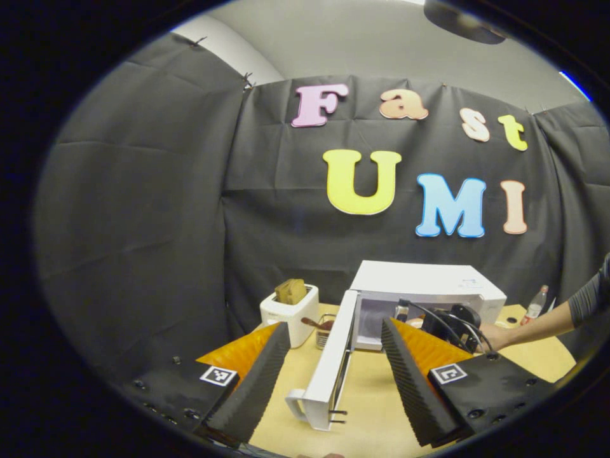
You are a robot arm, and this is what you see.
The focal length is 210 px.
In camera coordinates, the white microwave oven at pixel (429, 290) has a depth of 42.2 cm.
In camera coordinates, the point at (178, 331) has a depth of 65.5 cm.
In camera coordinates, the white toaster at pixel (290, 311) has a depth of 52.2 cm.
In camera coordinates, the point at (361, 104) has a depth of 85.3 cm.
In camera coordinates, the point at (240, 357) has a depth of 8.7 cm.
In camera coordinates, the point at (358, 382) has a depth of 37.7 cm.
